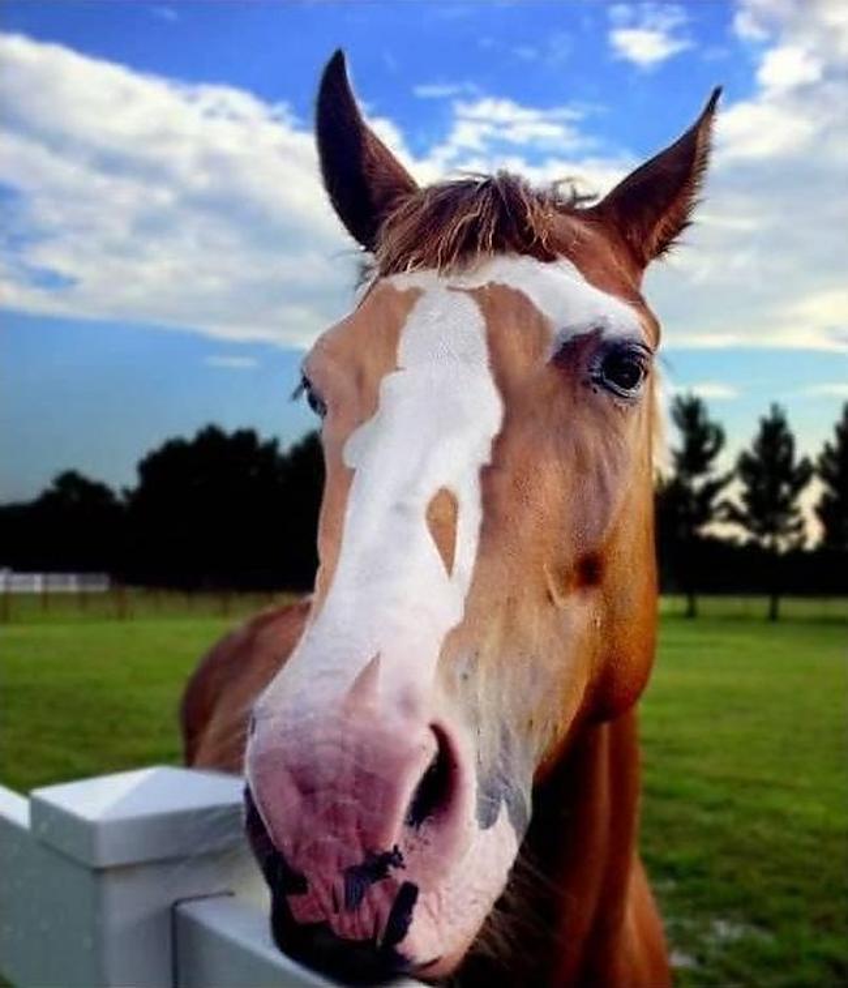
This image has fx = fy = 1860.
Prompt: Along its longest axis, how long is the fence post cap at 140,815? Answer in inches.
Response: 5.5in

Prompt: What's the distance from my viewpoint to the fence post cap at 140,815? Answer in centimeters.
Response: 122.5cm

